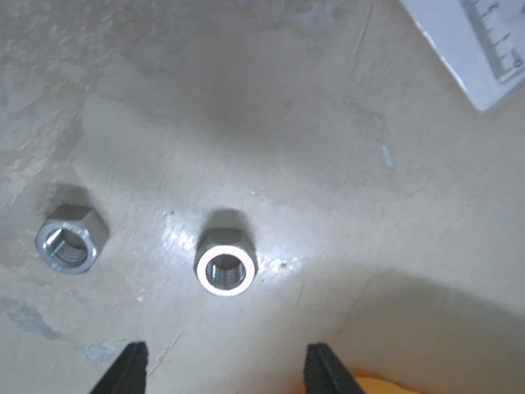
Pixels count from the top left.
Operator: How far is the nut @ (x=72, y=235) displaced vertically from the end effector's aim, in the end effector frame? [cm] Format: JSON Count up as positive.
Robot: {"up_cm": 1.3}
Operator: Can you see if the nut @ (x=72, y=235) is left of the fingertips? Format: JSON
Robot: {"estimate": true}
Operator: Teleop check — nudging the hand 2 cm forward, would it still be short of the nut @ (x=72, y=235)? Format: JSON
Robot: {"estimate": true}
